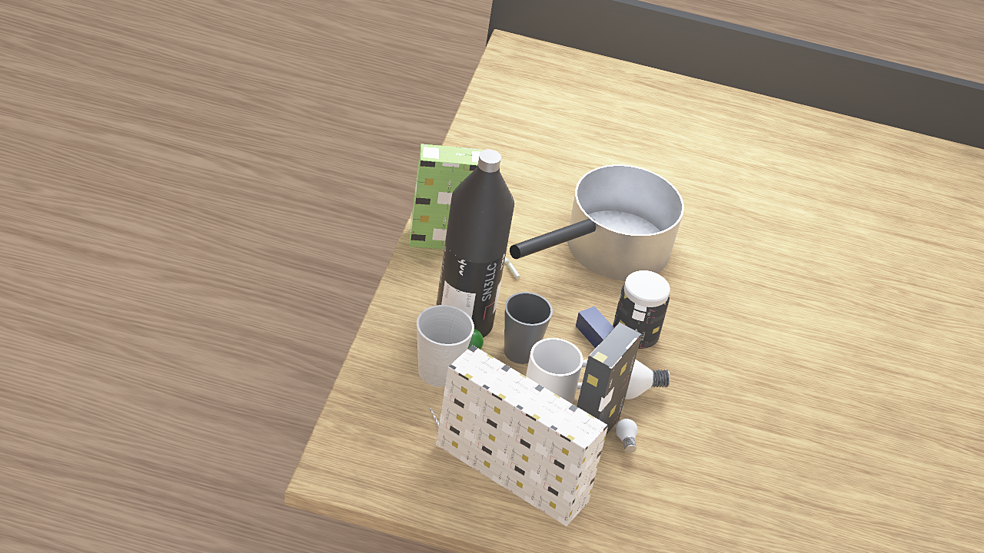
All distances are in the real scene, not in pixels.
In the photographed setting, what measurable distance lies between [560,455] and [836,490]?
17.05 inches

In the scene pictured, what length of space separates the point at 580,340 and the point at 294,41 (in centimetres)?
220.4

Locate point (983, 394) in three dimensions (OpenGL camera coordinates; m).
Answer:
(0.734, -0.176, -2.483)

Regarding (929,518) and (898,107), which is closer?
(929,518)

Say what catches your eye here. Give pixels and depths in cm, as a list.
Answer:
- bottle (477,243): 229.8 cm
- jar (643,306): 239.9 cm

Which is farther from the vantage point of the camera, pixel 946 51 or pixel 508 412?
pixel 946 51

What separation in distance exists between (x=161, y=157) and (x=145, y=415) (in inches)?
33.04

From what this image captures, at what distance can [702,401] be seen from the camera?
7.867ft

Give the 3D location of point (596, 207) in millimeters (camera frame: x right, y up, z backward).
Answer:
(167, 110, -2670)

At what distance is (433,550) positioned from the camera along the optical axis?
324.2 centimetres

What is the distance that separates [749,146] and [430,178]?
0.670 m

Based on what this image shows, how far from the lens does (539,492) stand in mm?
2191

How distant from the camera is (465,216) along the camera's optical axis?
2.275 metres

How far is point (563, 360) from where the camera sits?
7.753ft

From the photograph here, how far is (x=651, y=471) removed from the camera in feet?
7.501

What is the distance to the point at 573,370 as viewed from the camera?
7.726 feet

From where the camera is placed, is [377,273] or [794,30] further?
[794,30]

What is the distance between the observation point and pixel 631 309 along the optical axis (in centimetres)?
240.8
